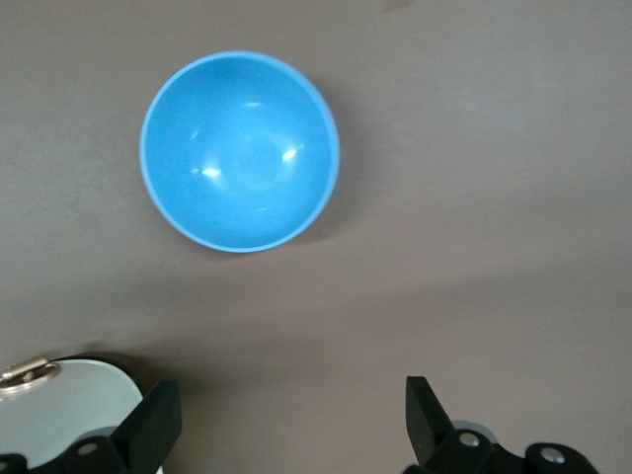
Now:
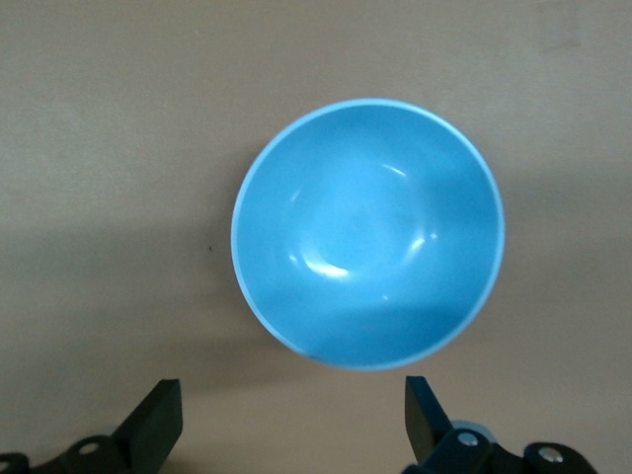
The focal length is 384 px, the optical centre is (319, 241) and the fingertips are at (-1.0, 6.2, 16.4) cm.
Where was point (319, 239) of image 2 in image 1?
[220, 164]
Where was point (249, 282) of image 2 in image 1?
[164, 198]
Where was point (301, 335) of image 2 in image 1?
[218, 237]
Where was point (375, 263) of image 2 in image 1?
[263, 178]
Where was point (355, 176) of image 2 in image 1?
[239, 114]
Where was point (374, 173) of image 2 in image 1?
[250, 110]
